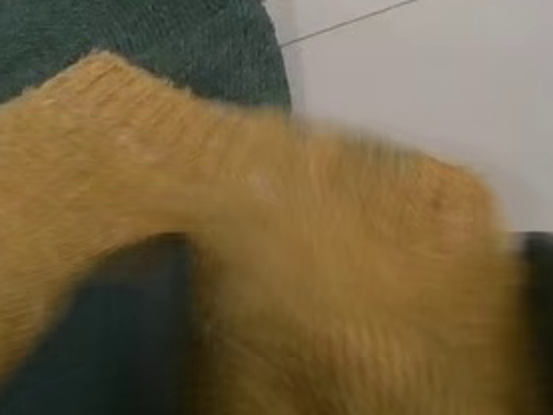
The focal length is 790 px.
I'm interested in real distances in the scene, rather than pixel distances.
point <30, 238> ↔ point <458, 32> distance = 8.0 centimeters
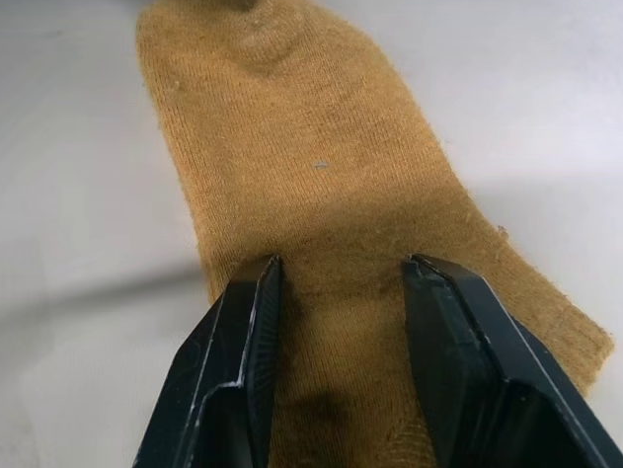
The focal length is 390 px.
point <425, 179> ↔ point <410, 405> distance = 5.9 centimeters
